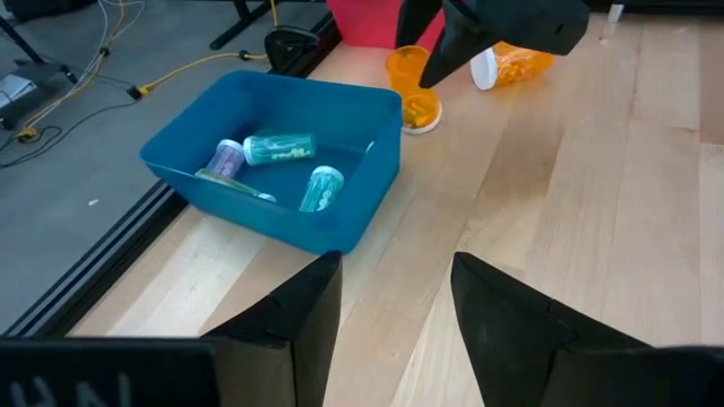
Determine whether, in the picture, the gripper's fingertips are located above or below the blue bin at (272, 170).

below

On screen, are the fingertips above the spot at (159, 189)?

no

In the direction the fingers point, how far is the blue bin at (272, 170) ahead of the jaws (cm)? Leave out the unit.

24.3

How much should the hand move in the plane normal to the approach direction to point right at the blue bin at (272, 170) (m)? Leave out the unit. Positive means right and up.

(-0.100, -0.031)

